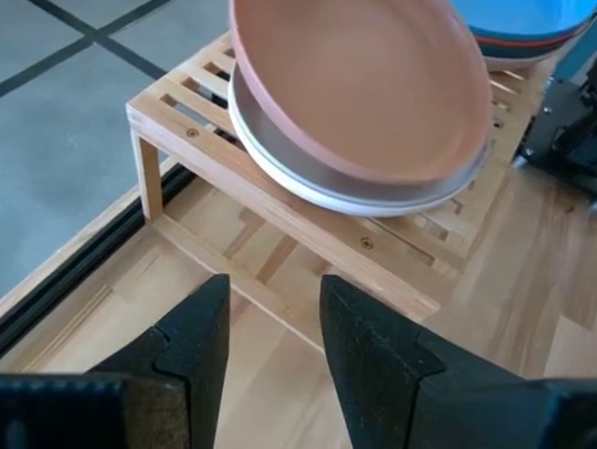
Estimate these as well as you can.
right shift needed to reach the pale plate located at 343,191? yes
